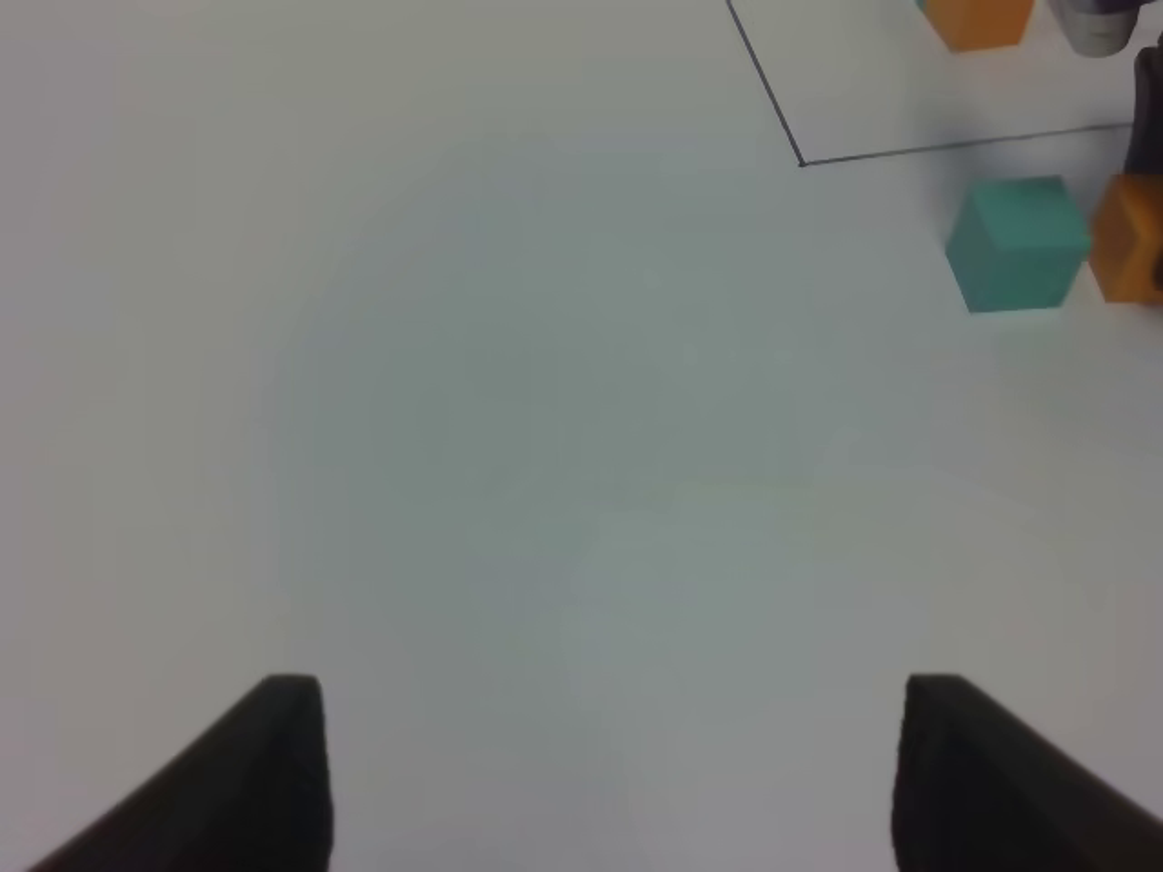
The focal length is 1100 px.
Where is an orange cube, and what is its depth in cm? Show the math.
Pixel: (1129, 218)
Endpoints: (1126, 175), (1126, 300)
Size in pixels = 300 - 175 = 125 px
Physical size ≈ 5.3 cm
Depth = focal length × physical size / size in pixels = 1100 × 5.3 / 125 = 46.6 cm
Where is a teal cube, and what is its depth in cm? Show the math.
Pixel: (1020, 244)
Endpoints: (947, 248), (1088, 239)
Size in pixels = √((1088 - 947)² + (248 - 239)²) = 141 px
Physical size ≈ 6.1 cm
Depth = focal length × physical size / size in pixels = 1100 × 6.1 / 141 = 47.6 cm
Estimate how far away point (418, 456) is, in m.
0.43
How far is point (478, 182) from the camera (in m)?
0.53
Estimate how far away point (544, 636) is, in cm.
37.9
